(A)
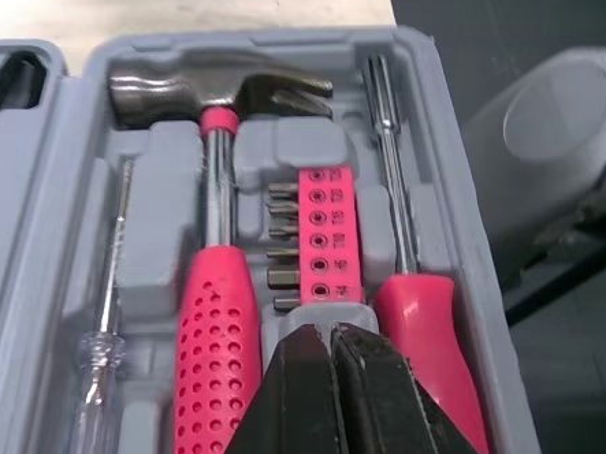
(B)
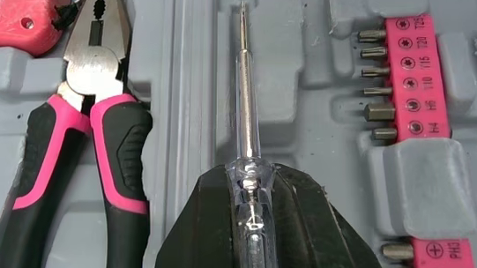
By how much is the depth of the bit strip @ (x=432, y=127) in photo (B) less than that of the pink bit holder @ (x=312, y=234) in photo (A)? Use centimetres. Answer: 3.8 centimeters
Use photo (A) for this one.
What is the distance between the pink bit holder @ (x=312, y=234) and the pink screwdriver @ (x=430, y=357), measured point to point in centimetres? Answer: 4.7 centimeters
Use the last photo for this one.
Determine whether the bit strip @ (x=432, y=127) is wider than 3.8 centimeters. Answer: nope
